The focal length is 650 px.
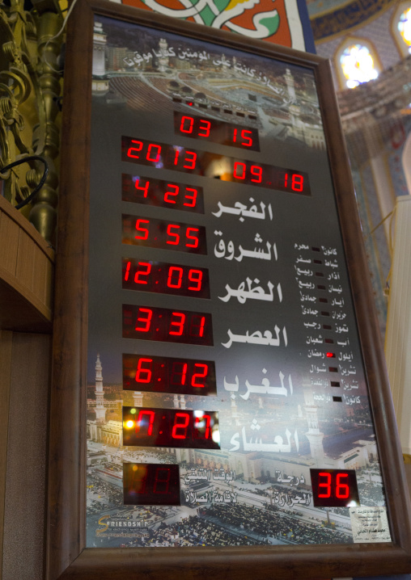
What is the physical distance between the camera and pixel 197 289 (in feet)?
6.69

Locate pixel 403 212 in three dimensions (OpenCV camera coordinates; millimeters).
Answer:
(895, -353, 2953)

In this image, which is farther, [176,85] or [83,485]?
[176,85]

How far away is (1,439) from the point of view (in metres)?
1.70

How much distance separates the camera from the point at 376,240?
7.15 meters

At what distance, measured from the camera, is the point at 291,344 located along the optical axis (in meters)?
2.07

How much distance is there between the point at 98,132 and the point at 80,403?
0.94 m

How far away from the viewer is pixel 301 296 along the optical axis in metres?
2.18

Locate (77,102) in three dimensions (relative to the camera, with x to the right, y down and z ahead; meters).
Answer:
(-0.42, -0.62, 2.16)

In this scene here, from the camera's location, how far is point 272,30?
2.94 m

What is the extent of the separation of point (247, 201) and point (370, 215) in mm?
5389

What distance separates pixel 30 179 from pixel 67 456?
3.16 feet

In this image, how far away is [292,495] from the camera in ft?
6.07

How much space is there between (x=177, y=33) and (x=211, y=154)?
0.57 meters

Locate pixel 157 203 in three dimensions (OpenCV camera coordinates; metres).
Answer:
(-0.16, -0.28, 2.13)

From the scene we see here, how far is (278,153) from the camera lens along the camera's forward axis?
2477 mm

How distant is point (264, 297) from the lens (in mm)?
2119

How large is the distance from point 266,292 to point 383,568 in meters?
0.88

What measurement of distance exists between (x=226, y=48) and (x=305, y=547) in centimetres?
190

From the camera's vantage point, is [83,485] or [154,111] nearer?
[83,485]

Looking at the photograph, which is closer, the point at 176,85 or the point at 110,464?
the point at 110,464

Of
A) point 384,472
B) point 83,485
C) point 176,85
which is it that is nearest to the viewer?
point 83,485

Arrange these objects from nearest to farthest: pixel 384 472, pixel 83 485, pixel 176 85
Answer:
pixel 83 485 < pixel 384 472 < pixel 176 85
